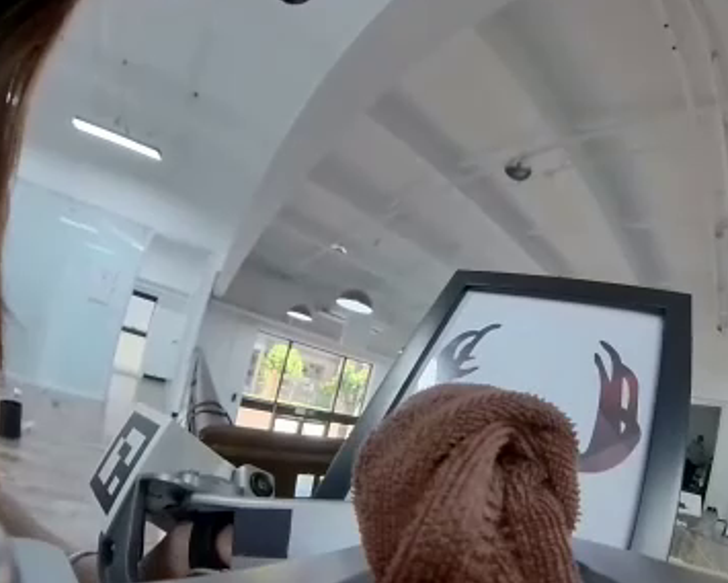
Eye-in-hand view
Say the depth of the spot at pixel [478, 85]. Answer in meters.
approx. 2.517 m
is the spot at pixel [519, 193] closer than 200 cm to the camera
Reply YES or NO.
NO
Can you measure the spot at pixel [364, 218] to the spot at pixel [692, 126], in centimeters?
approx. 450.8 cm
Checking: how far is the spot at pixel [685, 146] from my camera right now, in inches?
approx. 65.2 in
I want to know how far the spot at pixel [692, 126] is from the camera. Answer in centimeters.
approx. 149.0 cm
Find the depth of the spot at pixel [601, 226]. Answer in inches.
approx. 128.6 in
